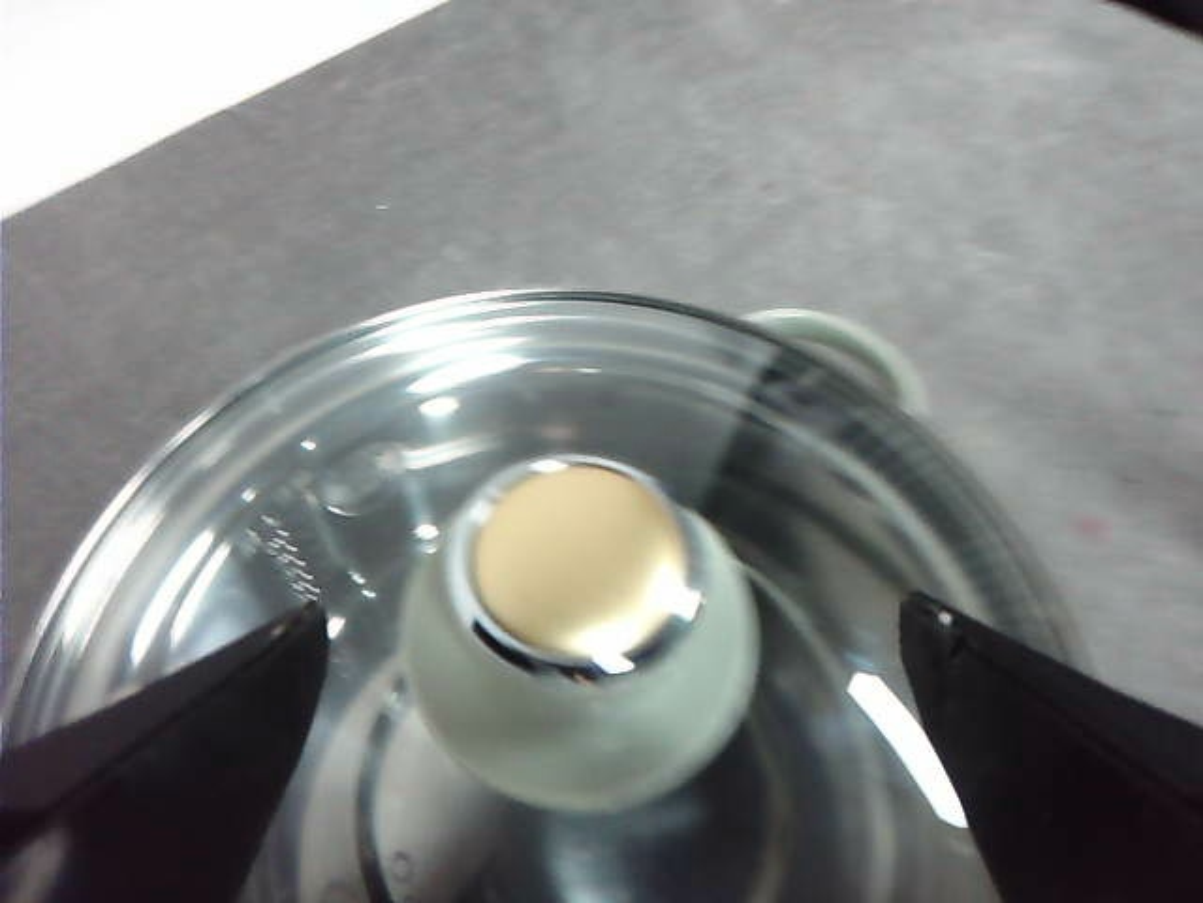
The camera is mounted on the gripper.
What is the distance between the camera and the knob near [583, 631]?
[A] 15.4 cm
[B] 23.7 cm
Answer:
A
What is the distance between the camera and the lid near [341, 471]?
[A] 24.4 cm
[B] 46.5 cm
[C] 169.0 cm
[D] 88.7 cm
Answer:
A
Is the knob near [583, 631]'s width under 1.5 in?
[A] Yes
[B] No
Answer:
B
